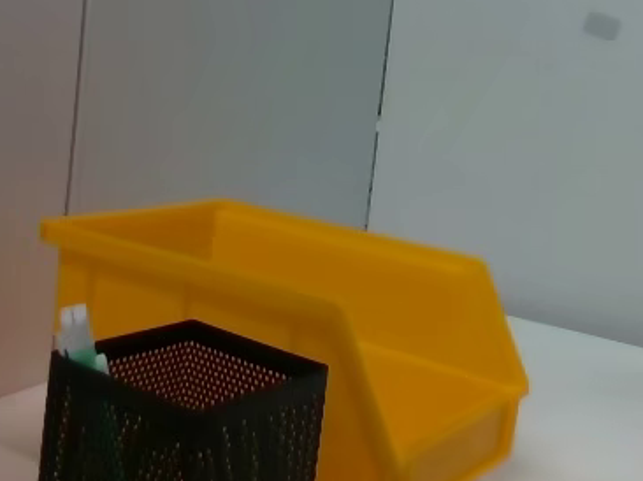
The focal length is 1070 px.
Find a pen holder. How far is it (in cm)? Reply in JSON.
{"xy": [188, 448], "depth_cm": 34.2}
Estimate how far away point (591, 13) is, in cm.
92.9
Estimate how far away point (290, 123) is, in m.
0.86
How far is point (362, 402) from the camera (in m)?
0.45
